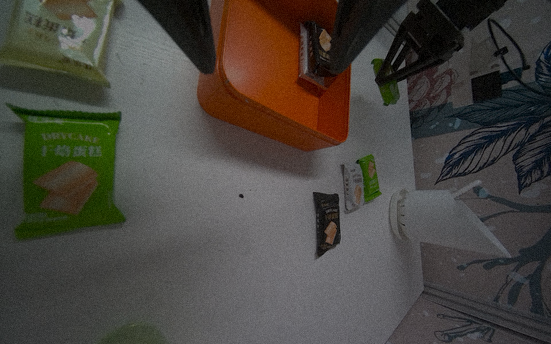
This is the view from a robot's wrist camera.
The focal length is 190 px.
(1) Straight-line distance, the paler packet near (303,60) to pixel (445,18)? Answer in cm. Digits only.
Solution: 16.4
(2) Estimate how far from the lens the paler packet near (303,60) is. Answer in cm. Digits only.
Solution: 27.6
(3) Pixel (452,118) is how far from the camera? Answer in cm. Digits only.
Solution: 55.9
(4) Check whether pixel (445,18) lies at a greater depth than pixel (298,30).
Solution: No.
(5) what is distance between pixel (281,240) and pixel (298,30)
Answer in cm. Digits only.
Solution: 28.8
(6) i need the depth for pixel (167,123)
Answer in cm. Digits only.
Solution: 17.9
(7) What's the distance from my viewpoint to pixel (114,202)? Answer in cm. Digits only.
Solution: 15.3
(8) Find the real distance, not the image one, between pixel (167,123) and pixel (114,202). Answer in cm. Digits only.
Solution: 7.5
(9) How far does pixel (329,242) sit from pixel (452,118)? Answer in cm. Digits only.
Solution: 56.2
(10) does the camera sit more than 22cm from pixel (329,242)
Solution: Yes.
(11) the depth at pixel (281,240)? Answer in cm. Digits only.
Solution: 25.4
